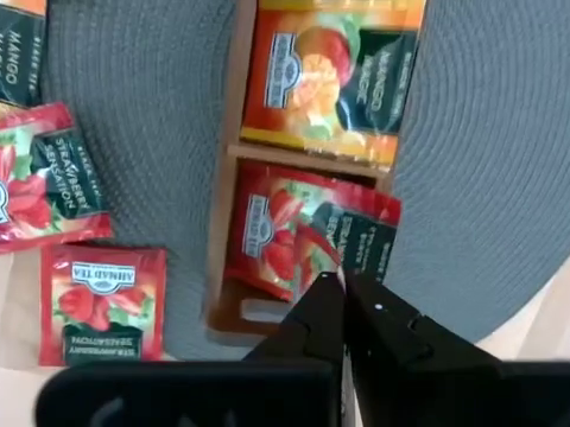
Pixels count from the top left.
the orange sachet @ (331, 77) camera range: 0.165 m.
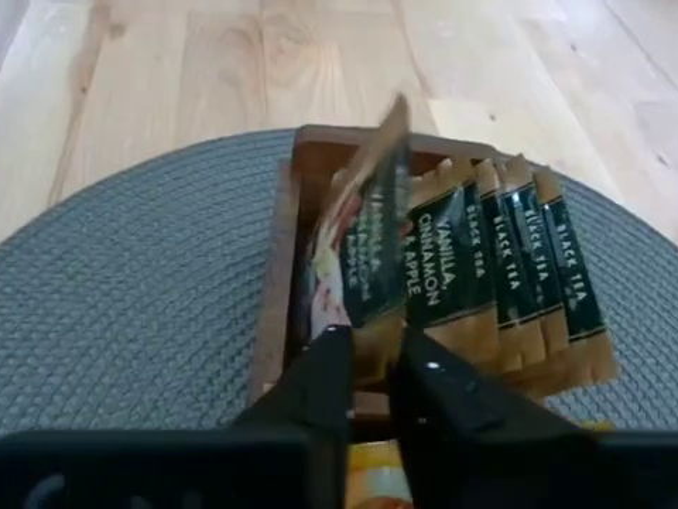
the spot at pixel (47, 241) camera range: 0.179 m.
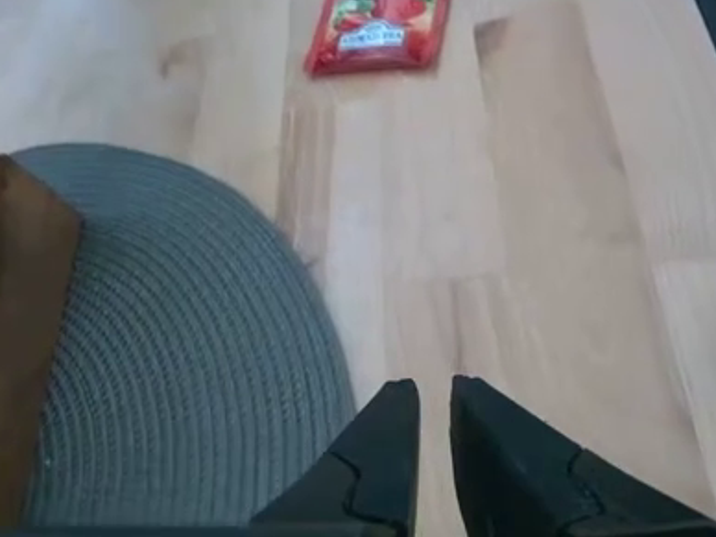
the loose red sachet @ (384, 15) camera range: 0.293 m.
